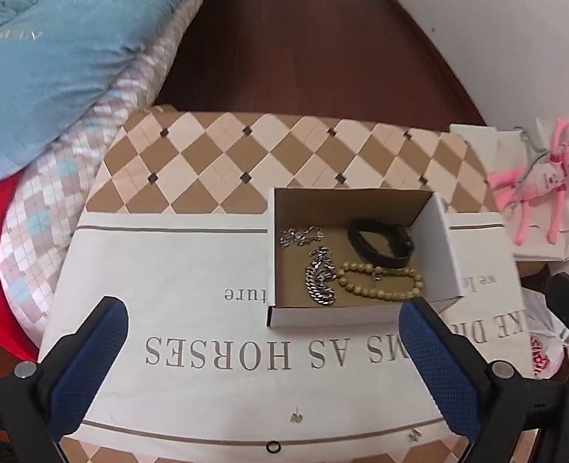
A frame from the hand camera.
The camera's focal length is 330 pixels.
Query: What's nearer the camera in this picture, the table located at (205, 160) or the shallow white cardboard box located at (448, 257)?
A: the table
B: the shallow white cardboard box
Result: B
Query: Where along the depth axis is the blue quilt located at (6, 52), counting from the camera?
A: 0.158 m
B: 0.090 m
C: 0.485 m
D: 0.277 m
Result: D
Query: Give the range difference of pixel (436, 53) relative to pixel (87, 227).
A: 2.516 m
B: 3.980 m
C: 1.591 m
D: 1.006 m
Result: D
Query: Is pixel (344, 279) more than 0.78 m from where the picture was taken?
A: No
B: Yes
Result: A
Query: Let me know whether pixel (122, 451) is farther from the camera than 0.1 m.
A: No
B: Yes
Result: B
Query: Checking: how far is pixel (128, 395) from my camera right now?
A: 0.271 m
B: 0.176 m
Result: A
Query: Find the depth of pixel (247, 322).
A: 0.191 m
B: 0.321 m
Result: B
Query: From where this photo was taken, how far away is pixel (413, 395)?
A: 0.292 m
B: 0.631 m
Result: A
